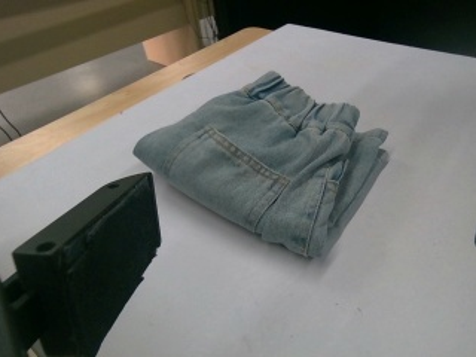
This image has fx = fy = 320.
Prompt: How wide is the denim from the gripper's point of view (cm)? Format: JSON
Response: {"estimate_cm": 17.3}

